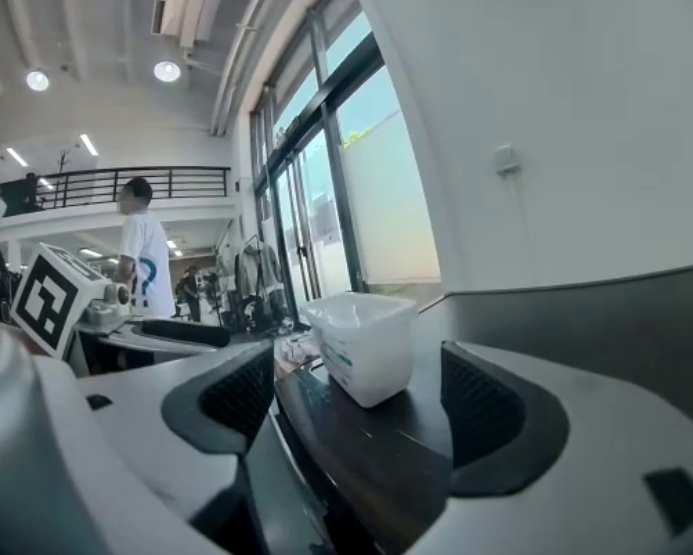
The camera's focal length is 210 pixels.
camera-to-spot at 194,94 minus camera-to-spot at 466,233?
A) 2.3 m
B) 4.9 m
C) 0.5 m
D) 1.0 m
A)
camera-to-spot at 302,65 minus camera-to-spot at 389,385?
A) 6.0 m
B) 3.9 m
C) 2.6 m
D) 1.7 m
D)
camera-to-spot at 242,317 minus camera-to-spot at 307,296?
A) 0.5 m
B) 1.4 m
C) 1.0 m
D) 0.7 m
A)
